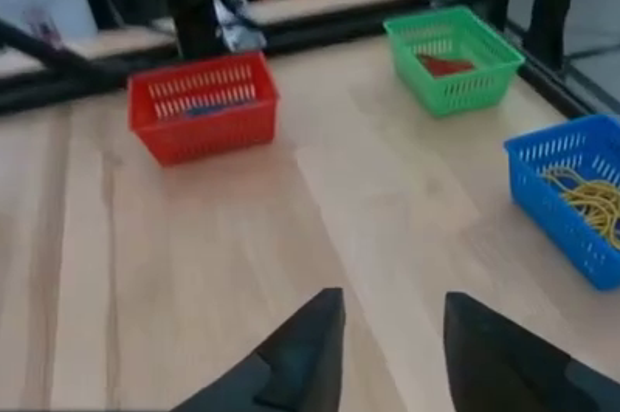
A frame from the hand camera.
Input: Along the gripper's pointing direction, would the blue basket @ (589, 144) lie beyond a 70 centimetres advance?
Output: no
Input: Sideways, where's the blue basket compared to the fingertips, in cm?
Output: 21.5 centimetres right
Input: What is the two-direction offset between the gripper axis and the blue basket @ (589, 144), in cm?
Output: 21.5 centimetres right, 4.2 centimetres down
